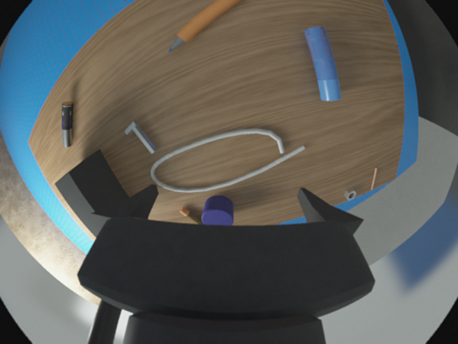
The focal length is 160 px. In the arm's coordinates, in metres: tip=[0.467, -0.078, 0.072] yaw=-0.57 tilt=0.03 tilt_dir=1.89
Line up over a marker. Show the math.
Marker: at (201, 21)
Going straight down, the gripper lands at: (230, 156)
Gap right in the image: about -0.026 m
Gap up in the image: about 0.133 m
Image right, in the arm's axes = (cos(yaw), sin(yaw)) = (cos(-0.57), sin(-0.57)) = (0.842, -0.540)
Image up, in the arm's axes = (-sin(yaw), cos(yaw)) = (0.540, 0.842)
Move = gap right * image right + gap up * image up = -0.026 * (0.842, -0.540) + 0.133 * (0.540, 0.842) = (0.050, 0.126) m
Target = tip + move = (0.467, -0.078) + (0.050, 0.126) = (0.517, 0.048) m
Length of the move = sqrt(0.050^2 + 0.126^2) = 0.136 m
Already lined up (within 0.02 m)? 0.136 >= 0.02, so no
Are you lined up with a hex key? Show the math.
Hex key: at (141, 134)
Going straight down, the gripper lands at: (230, 156)
Gap right in the image: about -0.095 m
Gap up in the image: about 0.028 m
Image right, in the arm's axes = (cos(yaw), sin(yaw)) = (cos(-0.57), sin(-0.57)) = (0.842, -0.540)
Image up, in the arm's axes = (-sin(yaw), cos(yaw)) = (0.540, 0.842)
Move = gap right * image right + gap up * image up = -0.095 * (0.842, -0.540) + 0.028 * (0.540, 0.842) = (-0.065, 0.075) m
Target = tip + move = (0.467, -0.078) + (-0.065, 0.075) = (0.402, -0.003) m
Length of the move = sqrt((-0.065)^2 + 0.075^2) = 0.099 m
Lined up (within 0.02 m)? 0.099 >= 0.02, so no
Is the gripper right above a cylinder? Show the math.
Cylinder: at (218, 211)
Going straight down, the gripper lands at: (230, 156)
Gap right in the image: about -0.011 m
Gap up in the image: about -0.055 m
Image right, in the arm's axes = (cos(yaw), sin(yaw)) = (cos(-0.57), sin(-0.57)) = (0.842, -0.540)
Image up, in the arm's axes = (-sin(yaw), cos(yaw)) = (0.540, 0.842)
Move = gap right * image right + gap up * image up = -0.011 * (0.842, -0.540) + (-0.055) * (0.540, 0.842) = (-0.039, -0.040) m
Target = tip + move = (0.467, -0.078) + (-0.039, -0.040) = (0.428, -0.118) m
Length of the move = sqrt((-0.039)^2 + (-0.040)^2) = 0.056 m
Lined up (within 0.02 m)? 0.056 >= 0.02, so no
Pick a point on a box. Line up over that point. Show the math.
Box: at (91, 189)
Going straight down, the gripper lands at: (230, 156)
Gap right in the image: about -0.165 m
Gap up in the image: about -0.023 m
Image right, in the arm's axes = (cos(yaw), sin(yaw)) = (cos(-0.57), sin(-0.57)) = (0.842, -0.540)
Image up, in the arm's axes = (-sin(yaw), cos(yaw)) = (0.540, 0.842)
Move = gap right * image right + gap up * image up = -0.165 * (0.842, -0.540) + (-0.023) * (0.540, 0.842) = (-0.151, 0.070) m
Target = tip + move = (0.467, -0.078) + (-0.151, 0.070) = (0.316, -0.008) m
Length of the move = sqrt((-0.151)^2 + 0.070^2) = 0.166 m
Already lined up (within 0.02 m)? 0.166 >= 0.02, so no
